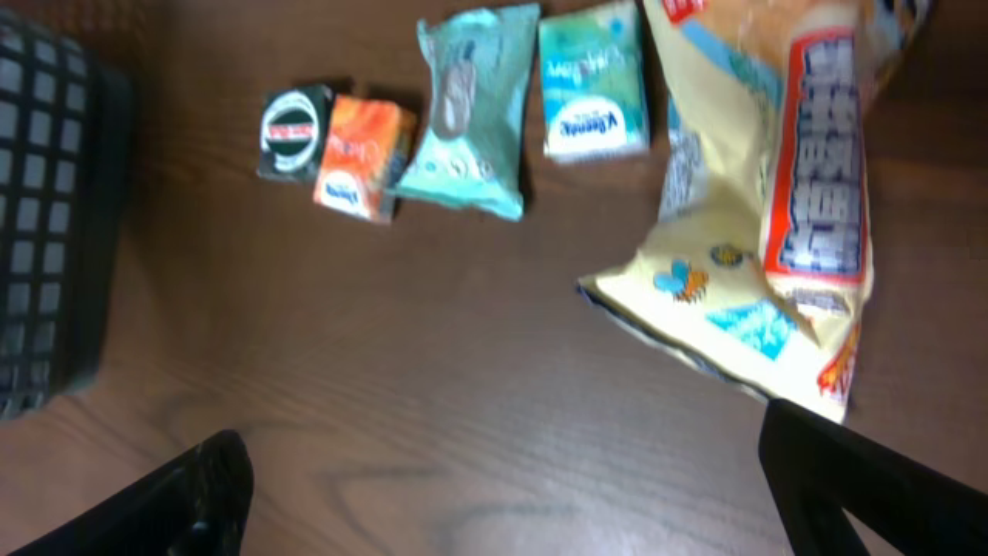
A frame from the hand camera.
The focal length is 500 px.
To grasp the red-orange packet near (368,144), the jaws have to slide left.
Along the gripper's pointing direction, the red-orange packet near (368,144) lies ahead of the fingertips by 24.5 cm.
